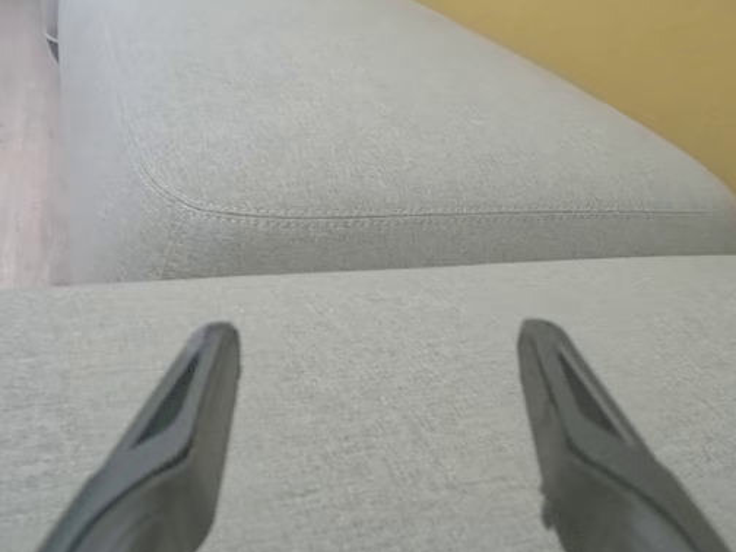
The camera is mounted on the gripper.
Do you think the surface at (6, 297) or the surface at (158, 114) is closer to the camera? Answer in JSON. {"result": "surface at (6, 297)"}
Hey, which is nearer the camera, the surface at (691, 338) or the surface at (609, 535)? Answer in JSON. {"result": "surface at (609, 535)"}
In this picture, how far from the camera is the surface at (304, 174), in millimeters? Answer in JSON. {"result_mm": 484}
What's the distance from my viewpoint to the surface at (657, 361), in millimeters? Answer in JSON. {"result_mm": 285}
